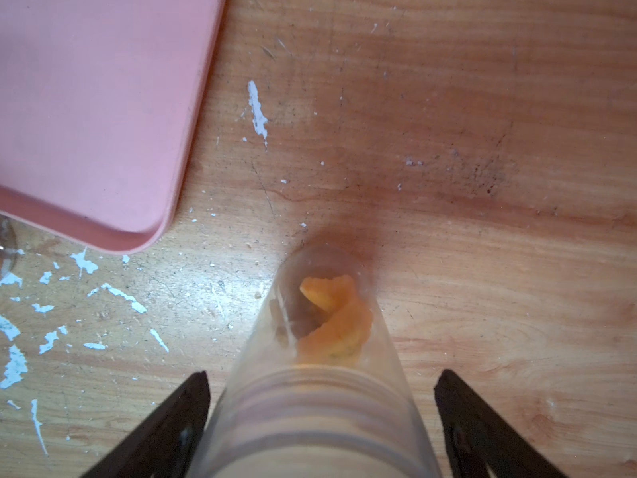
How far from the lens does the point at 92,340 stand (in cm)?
19.2

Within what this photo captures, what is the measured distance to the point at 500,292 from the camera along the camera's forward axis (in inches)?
6.86

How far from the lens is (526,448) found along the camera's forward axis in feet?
0.208

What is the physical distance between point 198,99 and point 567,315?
26.3cm

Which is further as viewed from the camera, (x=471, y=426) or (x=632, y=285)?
(x=632, y=285)

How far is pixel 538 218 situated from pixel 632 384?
0.470 ft

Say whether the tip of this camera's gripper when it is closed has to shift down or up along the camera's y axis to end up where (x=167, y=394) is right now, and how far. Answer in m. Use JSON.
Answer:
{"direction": "down", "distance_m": 0.058}

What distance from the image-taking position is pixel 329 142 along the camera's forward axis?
154mm

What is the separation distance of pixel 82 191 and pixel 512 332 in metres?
0.288

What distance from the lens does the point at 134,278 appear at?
0.179 metres

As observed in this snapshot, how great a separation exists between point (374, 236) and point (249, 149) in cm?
9.0

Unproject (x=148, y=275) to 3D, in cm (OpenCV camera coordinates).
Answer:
(-11.1, 2.2, 17.8)

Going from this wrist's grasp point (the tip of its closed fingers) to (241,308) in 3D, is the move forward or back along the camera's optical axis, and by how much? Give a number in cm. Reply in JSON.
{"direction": "forward", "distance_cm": 8.6}

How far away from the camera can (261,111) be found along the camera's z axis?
0.151 meters

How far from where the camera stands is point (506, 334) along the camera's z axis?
182 millimetres

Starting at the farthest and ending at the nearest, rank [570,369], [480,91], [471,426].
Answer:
[570,369]
[480,91]
[471,426]

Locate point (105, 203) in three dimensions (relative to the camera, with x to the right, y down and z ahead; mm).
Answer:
(-129, -20, 165)

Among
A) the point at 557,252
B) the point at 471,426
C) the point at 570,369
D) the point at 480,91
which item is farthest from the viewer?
the point at 570,369

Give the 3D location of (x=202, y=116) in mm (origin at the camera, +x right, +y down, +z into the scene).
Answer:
(-66, -66, 153)

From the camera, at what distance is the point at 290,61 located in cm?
14.4

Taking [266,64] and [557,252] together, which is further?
[557,252]

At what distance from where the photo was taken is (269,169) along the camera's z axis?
159 millimetres

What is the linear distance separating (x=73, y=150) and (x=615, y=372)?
0.380 metres

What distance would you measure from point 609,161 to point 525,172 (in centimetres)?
4.8

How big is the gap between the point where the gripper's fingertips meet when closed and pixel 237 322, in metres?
0.106

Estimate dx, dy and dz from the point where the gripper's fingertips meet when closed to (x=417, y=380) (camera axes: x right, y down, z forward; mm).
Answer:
(69, 46, 97)

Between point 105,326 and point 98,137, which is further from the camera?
point 105,326
